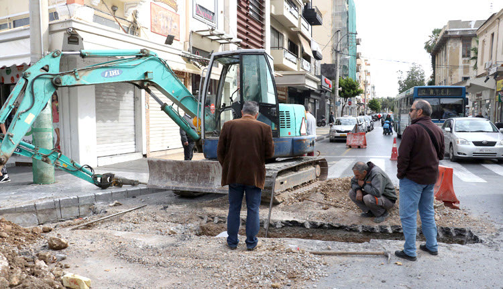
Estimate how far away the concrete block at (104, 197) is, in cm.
778.1
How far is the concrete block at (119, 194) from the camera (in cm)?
806.2
